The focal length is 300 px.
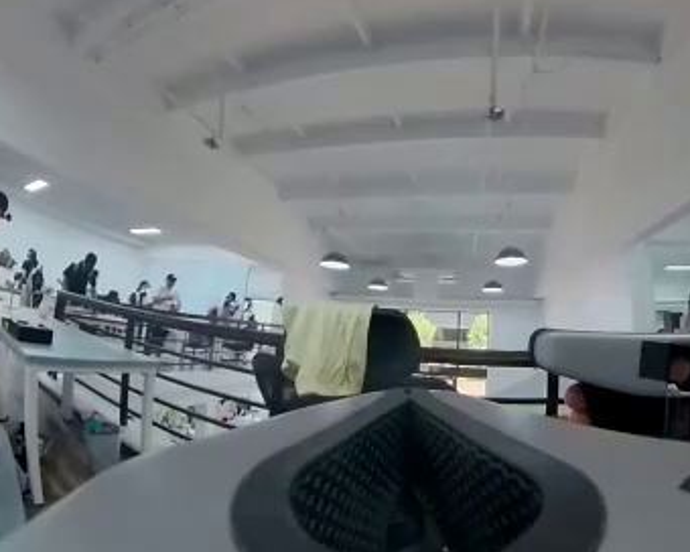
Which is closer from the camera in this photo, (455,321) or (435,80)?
(435,80)

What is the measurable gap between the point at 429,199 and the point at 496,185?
1.27m

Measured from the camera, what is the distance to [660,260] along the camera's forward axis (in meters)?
3.09

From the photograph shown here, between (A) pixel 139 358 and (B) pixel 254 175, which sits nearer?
(A) pixel 139 358

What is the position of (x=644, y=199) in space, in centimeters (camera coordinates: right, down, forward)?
(325.6, -76.4, 231.3)

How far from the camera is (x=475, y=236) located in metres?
5.87

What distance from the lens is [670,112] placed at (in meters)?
1.56

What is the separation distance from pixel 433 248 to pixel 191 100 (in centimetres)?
515.6

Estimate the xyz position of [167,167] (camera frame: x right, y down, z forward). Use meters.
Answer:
(-2.518, -1.432, 3.937)

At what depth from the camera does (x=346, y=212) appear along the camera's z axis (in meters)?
6.31

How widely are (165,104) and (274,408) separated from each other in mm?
4475

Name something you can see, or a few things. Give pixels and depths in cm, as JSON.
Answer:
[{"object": "garment", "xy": [327, 346], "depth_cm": 53.9}]

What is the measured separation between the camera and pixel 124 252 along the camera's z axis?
5615mm

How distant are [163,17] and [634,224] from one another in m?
5.63

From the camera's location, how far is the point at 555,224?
5279mm

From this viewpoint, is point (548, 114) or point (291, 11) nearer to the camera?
point (291, 11)

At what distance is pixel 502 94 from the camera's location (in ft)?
9.20

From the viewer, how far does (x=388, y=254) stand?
6.76 m
